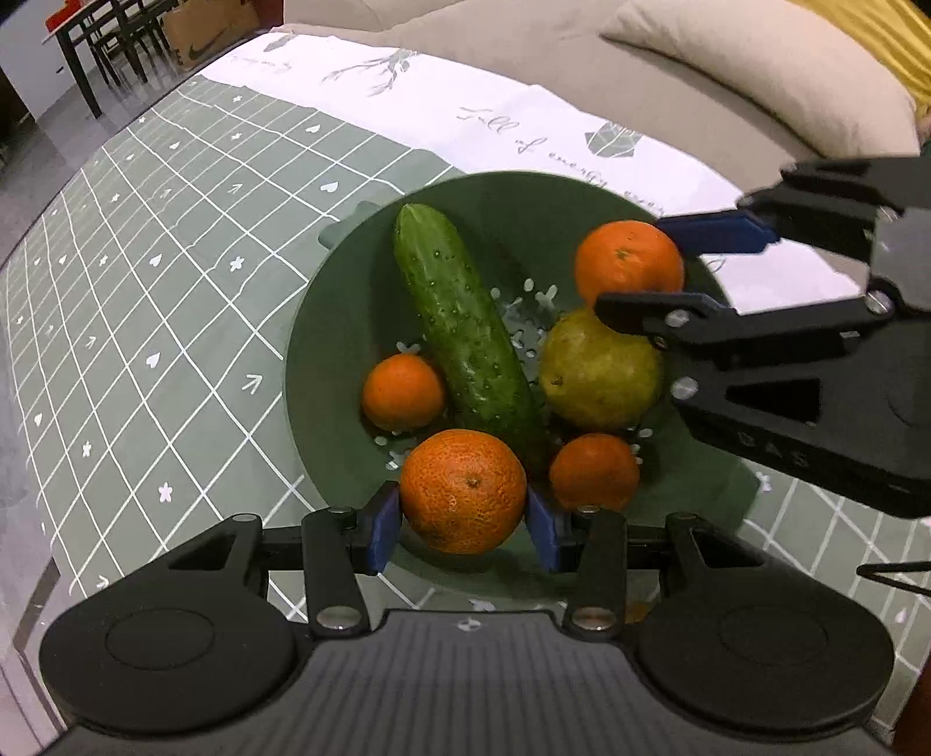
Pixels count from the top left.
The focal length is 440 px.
Does reaching the cucumber with the camera take a longer move than reaching the large orange at (464, 492)?
a) no
b) yes
Answer: b) yes
Reading the photo row by row from the bottom, which of the cucumber or the large orange at (464, 492) would you reach first?
a) the large orange
b) the cucumber
Answer: a) the large orange
